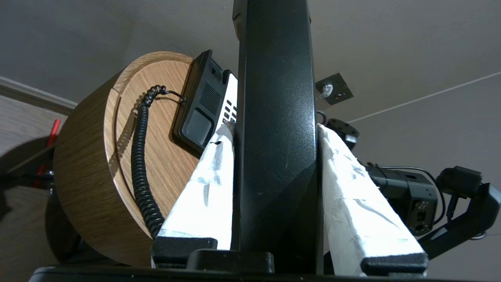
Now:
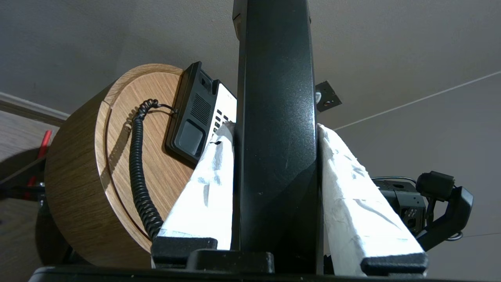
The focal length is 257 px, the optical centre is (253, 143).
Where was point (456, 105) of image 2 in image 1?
[474, 99]
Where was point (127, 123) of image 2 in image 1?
[134, 109]
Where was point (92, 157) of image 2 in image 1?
[101, 146]
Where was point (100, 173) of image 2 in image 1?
[108, 161]
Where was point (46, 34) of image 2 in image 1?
[55, 20]
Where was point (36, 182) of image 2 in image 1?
[45, 171]
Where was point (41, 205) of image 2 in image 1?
[50, 194]
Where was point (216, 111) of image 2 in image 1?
[225, 101]
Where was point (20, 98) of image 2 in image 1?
[29, 86]
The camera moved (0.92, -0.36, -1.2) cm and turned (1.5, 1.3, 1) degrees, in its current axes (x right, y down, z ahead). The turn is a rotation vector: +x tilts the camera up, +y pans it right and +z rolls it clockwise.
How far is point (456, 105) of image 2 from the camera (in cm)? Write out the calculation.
Same point in image 1: (474, 99)
Lens distortion: small
Without the rotation = (474, 99) rotated by (-1.5, -1.3, -1) degrees = (462, 103)
Parallax in x = 462 - 456 = 6 px, too small to triangulate
Estimated depth ≈ 84.6 cm
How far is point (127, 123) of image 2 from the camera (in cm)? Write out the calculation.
Same point in image 1: (134, 109)
Lens distortion: small
Without the rotation = (134, 109) rotated by (-1.5, -1.3, -1) degrees = (127, 118)
Parallax in y = 118 - 123 = -5 px, too small to triangulate
Estimated depth ≈ 40.0 cm
